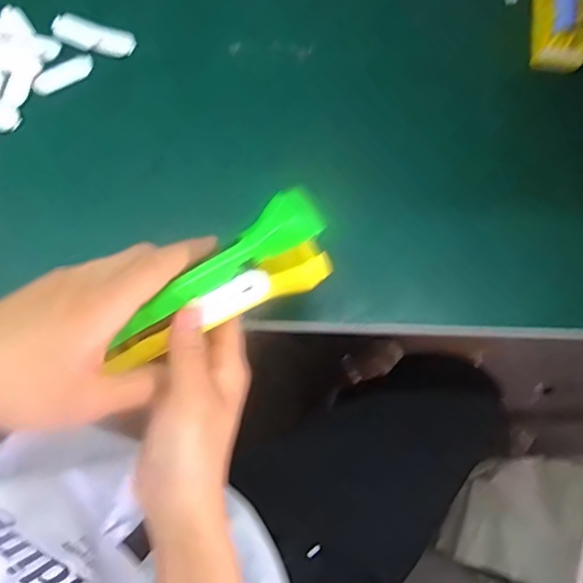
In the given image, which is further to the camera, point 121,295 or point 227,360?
point 227,360

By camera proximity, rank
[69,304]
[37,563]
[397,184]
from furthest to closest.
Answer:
[397,184] > [37,563] > [69,304]

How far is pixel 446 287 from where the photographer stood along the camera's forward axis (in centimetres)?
46.5

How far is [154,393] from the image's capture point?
11.19 inches

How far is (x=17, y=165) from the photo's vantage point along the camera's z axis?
418mm

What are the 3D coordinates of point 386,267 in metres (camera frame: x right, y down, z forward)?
(0.090, -0.024, 0.481)

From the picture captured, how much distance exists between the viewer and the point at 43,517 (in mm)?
313

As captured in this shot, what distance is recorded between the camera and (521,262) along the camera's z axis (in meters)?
0.446

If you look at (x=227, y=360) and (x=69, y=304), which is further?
(x=227, y=360)

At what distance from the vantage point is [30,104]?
426 millimetres

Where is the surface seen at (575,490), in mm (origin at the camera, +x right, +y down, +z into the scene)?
(490, 342, 892)

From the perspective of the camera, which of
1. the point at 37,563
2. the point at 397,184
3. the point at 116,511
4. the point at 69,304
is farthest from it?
the point at 397,184

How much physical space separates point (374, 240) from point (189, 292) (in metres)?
0.245

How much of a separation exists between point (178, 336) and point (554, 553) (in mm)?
878

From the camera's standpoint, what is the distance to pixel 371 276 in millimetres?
484

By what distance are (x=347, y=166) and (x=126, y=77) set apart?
215mm

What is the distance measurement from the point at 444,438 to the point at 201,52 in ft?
1.522

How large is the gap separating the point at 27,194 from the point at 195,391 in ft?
0.866

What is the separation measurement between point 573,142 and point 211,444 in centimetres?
40.2

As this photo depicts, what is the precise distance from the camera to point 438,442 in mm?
560

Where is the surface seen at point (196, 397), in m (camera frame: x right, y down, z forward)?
(-0.053, 0.058, 0.280)

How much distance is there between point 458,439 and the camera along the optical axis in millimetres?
557

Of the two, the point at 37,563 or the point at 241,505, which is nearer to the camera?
the point at 37,563
